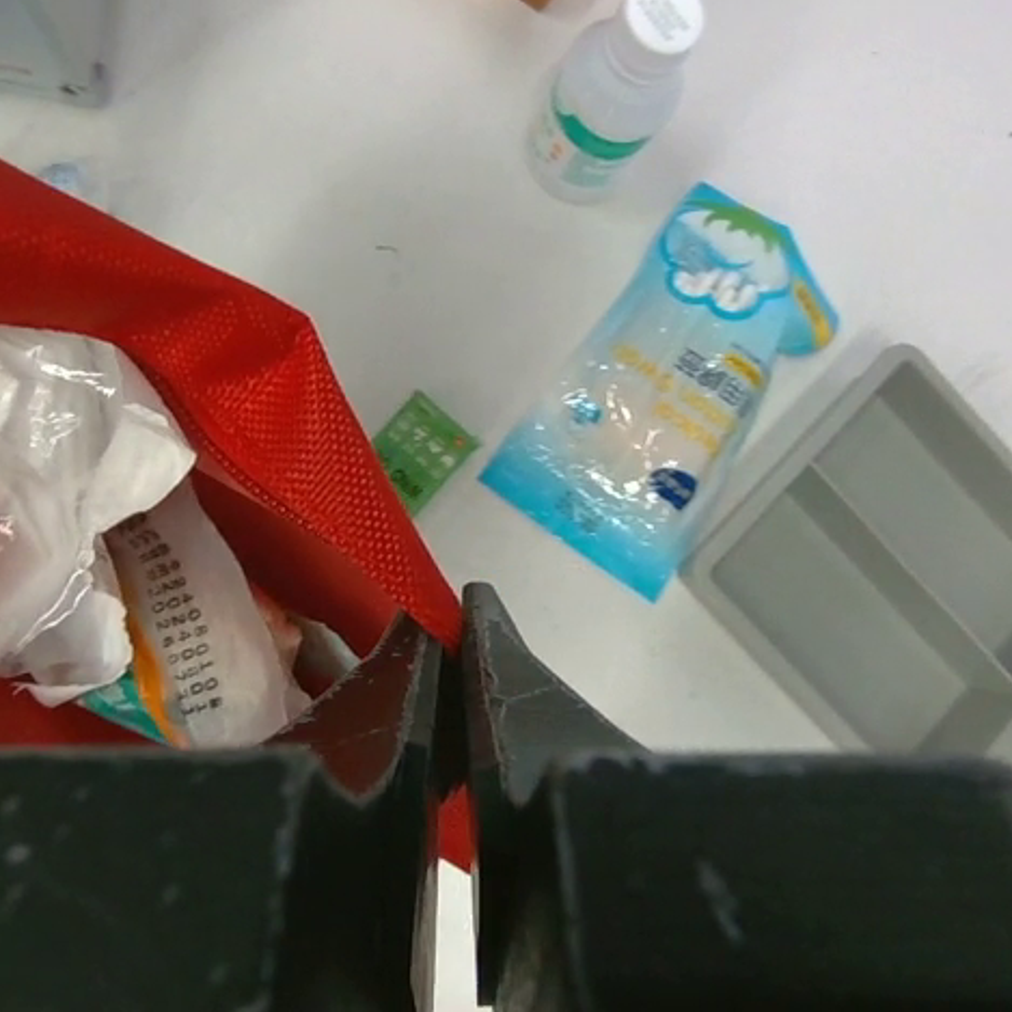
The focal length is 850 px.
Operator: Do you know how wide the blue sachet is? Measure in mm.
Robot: Around 81 mm
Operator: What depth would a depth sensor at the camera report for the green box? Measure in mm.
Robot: Around 336 mm
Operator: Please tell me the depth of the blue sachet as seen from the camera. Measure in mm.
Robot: Around 359 mm
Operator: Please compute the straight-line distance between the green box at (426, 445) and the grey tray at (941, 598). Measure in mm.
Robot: Around 250 mm
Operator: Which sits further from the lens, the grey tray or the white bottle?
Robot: The grey tray
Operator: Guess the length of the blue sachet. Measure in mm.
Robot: Around 172 mm
